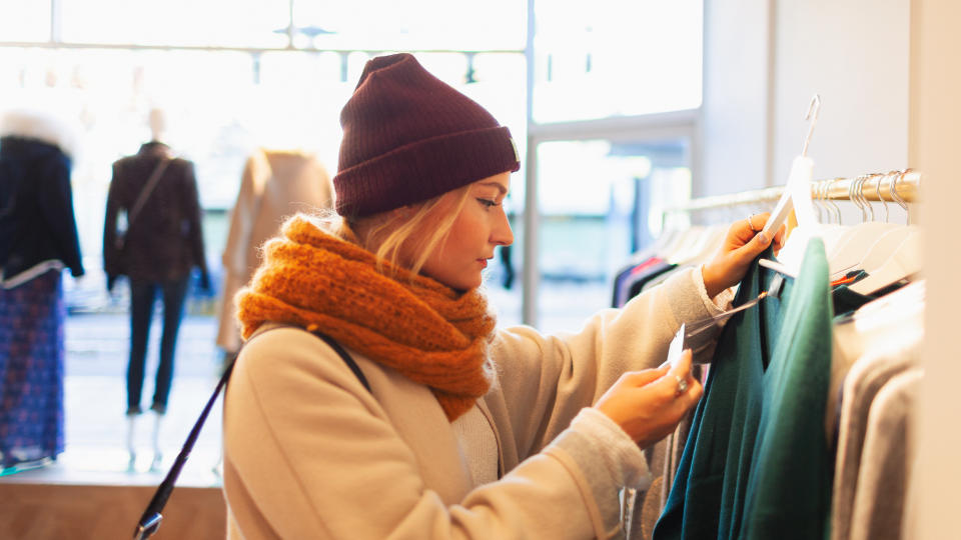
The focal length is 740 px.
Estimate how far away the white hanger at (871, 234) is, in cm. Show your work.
Endpoints: (863, 175), (863, 292)
Physical span ≈ 14.5 cm
Span in the image = 292 - 175 = 117 px
Distance = focal length * physical span / span in the image = 740 * 14.5 / 117 = 91.7 cm
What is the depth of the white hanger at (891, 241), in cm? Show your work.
Endpoints: (888, 173), (887, 290)
Physical span ≈ 13.1 cm
Span in the image = sqrt((888 - 887)^2 + (290 - 173)^2) = 117 px
Distance = focal length * physical span / span in the image = 740 * 13.1 / 117 = 82.9 cm
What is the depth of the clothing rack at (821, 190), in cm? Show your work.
Endpoints: (666, 208), (917, 198)
Physical span ≈ 30.1 cm
Span in the image = sqrt((917 - 666)^2 + (208 - 198)^2) = 251 px
Distance = focal length * physical span / span in the image = 740 * 30.1 / 251 = 88.7 cm
